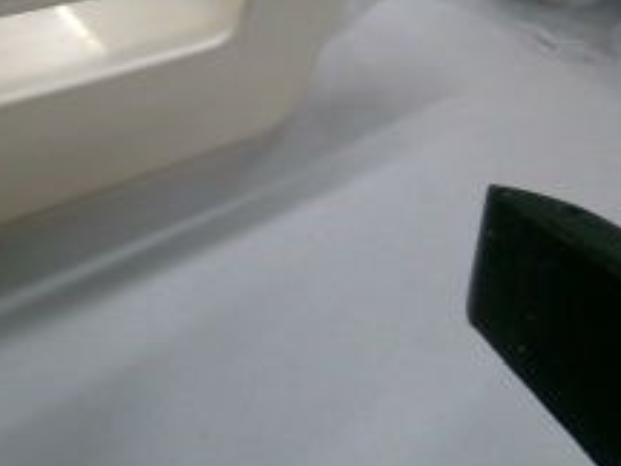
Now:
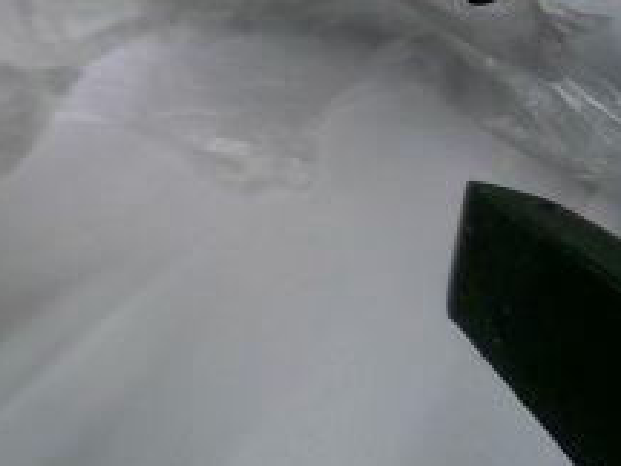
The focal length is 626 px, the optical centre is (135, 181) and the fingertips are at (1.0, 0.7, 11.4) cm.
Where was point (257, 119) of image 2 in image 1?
[569, 19]
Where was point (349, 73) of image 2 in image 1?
out of view
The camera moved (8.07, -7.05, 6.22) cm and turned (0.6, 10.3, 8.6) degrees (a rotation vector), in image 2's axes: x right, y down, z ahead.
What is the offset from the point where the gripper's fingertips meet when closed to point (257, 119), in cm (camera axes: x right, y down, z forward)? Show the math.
Same point in image 1: (569, 19)
Lens distortion: small
Corrected for the turn = (569, 19) rotated by (-0.6, -10.3, -8.6) degrees = (394, -8)
Disparity in x = 394 - 257 = 137 px
Pixels from centre = 394 - 135 = 259 px
Depth = (focal length * move right - pixels from centre * move ahead) / disparity = (626 * 8.07 - 259 * 6.22) / 137 = (5051.82 - 1610.98) / 137 = 3440.84 / 137 = 25.1 cm
Right of the camera = (x - centre x) * depth / focal length = (257 - 135) * 25.1 / 626 = 4.9 cm
Down from the camera = (y - centre y) * depth / focal length = (119 - 181) * 25.1 / 626 = -2.5 cm
From the fingertips = (right, down, depth) - fingertips = (4.9, -2.5, 25.1) - (1.0, 0.7, 11.4) = (3.9, -3.2, 13.7) cm
Between the fingers? no
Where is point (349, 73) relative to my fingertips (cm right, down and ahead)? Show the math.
Same point in image 1: out of view, so can't triangulate
Estimated depth ~ 27.9 cm
Right of the camera = (x - centre x) * depth / focal length = (349 - 135) * 27.9 / 626 = 9.5 cm
Down from the camera = (y - centre y) * depth / focal length = (73 - 181) * 27.9 / 626 = -4.8 cm
From the fingertips = (right, down, depth) - fingertips = (9.5, -4.8, 27.9) - (1.0, 0.7, 11.4) = (8.5, -5.5, 16.5) cm
Between the fingers? no
